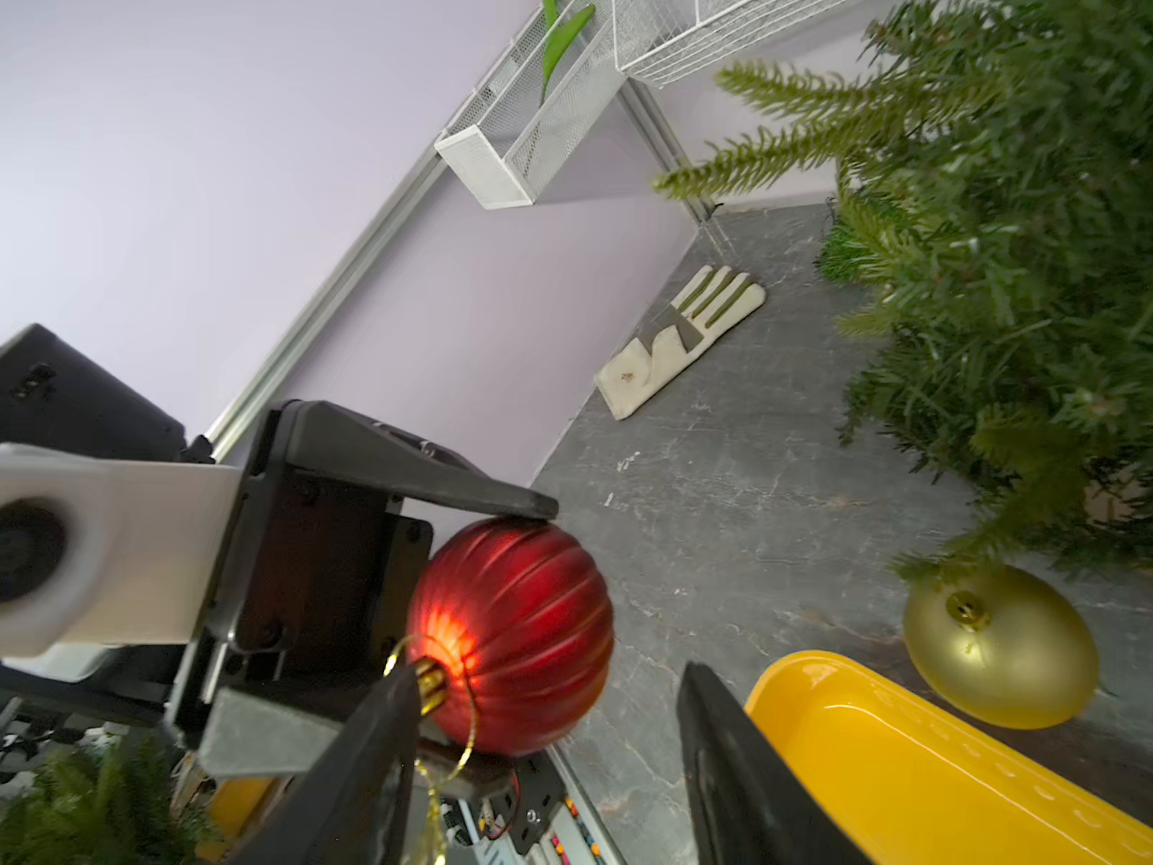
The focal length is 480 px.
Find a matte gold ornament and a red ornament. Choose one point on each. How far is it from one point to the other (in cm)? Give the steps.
Matte gold ornament: pixel (1002, 651), depth ≈ 17.3 cm
Red ornament: pixel (517, 638), depth ≈ 10.8 cm
Offset in the image plane ≈ 17.3 cm
Depth offset = 17.3 − 10.8 = 6.5 cm
Straight-line distance = √(offset in the image plane² + depth offset²) = √(17.3² + 6.5²) = 18.5 cm
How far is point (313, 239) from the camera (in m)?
0.61
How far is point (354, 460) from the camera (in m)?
0.13
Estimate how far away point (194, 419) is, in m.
0.59
